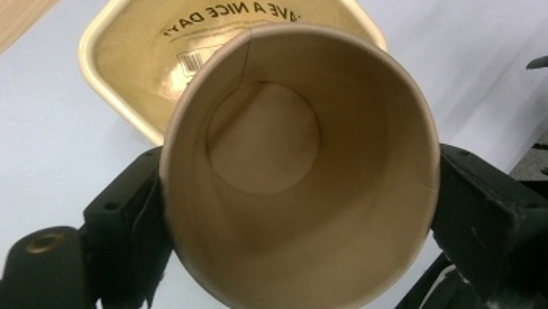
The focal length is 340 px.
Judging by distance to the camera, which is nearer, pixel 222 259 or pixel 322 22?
pixel 222 259

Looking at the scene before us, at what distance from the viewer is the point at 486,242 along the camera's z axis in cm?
6.9

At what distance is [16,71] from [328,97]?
0.332 meters

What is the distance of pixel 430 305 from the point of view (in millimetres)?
501

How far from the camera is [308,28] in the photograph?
0.067 meters

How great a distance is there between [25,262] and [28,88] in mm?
334

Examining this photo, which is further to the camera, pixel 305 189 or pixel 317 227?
pixel 305 189

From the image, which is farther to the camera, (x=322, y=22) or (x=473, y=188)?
(x=322, y=22)

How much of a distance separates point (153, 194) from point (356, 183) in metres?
0.064

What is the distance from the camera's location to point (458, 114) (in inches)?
16.08

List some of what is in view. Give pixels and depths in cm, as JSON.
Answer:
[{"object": "paper cup", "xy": [298, 166], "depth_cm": 15.6}]

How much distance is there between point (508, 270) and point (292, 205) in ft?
0.262

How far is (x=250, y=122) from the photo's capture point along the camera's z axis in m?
0.150

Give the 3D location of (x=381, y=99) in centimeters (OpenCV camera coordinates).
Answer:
(2.8, -1.4, 8.7)

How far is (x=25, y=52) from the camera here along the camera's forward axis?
1.026 feet

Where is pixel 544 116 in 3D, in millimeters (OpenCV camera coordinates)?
(345, -49, 431)

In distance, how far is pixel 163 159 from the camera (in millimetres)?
69

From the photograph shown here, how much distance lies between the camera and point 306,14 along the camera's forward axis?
274mm
